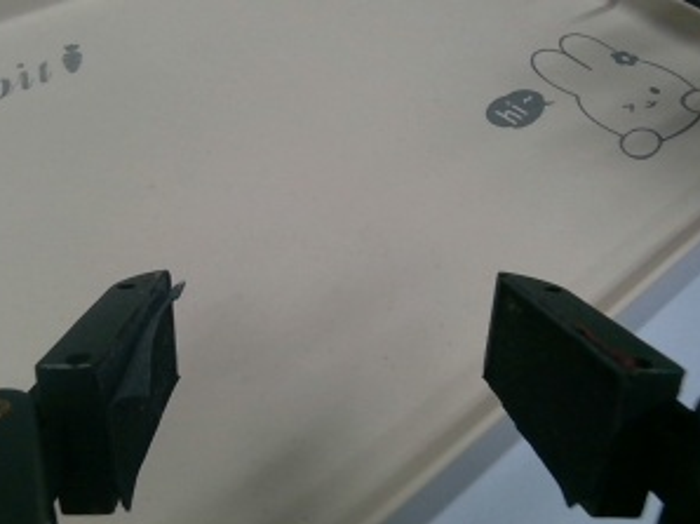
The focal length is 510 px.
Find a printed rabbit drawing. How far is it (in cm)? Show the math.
Location: (644, 104)
Edges: (536, 53), (684, 131)
Apparent size = sqrt((684 - 536)^2 + (131 - 53)^2) = 167 px
Real size ≈ 7.0 cm
Distance from the camera = focal length * real size / apparent size = 510 * 7.0 / 167 = 21.4 cm
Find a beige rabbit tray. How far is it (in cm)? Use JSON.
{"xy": [337, 156], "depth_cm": 19.6}
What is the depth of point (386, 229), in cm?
17.8
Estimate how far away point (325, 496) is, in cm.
13.1
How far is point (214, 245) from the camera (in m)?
0.172
